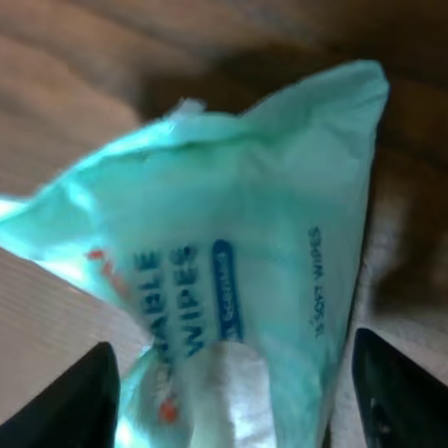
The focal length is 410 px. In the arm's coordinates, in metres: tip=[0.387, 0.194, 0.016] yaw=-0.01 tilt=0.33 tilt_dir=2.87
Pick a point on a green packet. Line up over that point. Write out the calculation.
Green packet: pixel (198, 224)
Going straight down, the gripper lands at: (251, 313)
Gap right in the picture ≈ -0.005 m
Gap up in the picture ≈ 0.036 m
Picture right, in the arm's axes = (cos(yaw), sin(yaw)) = (cos(-0.01), sin(-0.01)) = (1.000, -0.010)
Picture up, in the arm's axes = (-sin(yaw), cos(yaw)) = (0.010, 1.000)
Move = gap right × picture right + gap up × picture up = -0.005 × (1.000, -0.010) + 0.036 × (0.010, 1.000) = (-0.005, 0.036) m
Target = tip + move = (0.387, 0.194) + (-0.005, 0.036) = (0.382, 0.230) m
Length of the move = √((-0.005)² + 0.036²) = 0.036 m
Lined up before the move (within 0.02 m)? 0.036 ≥ 0.02, so no
